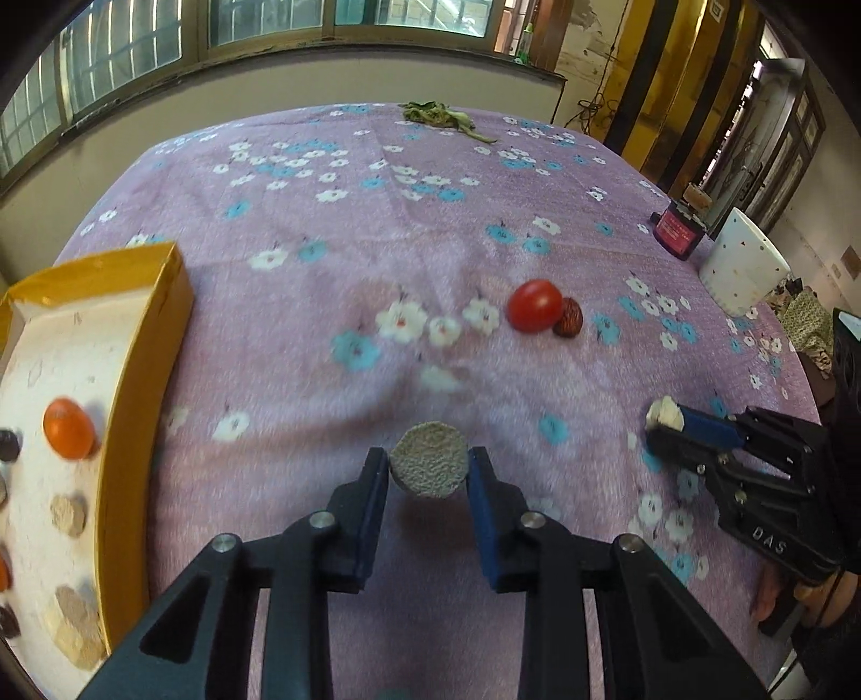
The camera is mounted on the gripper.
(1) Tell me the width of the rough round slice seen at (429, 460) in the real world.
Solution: Approx. 2.6cm
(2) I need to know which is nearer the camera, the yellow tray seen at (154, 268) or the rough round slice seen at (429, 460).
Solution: The rough round slice
